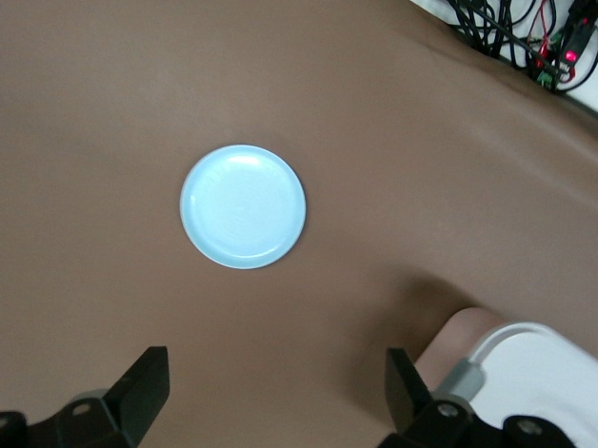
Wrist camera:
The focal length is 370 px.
[request] Let me know the depth of the blue plate at pixel 243,207.
[reply] Roughly 22.2 inches.
[request] Calculate the distance from the point at 85,375 to the blue plate at pixel 243,207.
[reply] Roughly 15.1 inches.
[request] Is the point at 303,228 more distant from the camera than 49 inches? Return a boolean.
[reply] False
